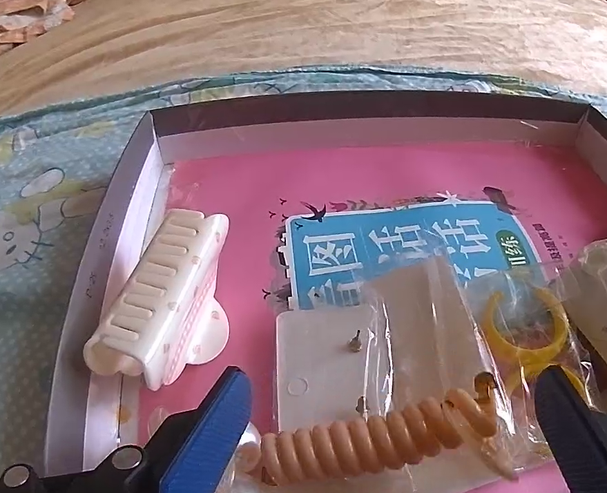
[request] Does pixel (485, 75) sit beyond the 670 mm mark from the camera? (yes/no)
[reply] no
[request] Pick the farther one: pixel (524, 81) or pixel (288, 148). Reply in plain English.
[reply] The farther one is pixel (524, 81).
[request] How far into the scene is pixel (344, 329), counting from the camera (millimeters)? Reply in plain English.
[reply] Approximately 153 mm.
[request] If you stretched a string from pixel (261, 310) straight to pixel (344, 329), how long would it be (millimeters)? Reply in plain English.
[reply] 41 mm
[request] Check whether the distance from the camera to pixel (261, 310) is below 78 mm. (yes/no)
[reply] no
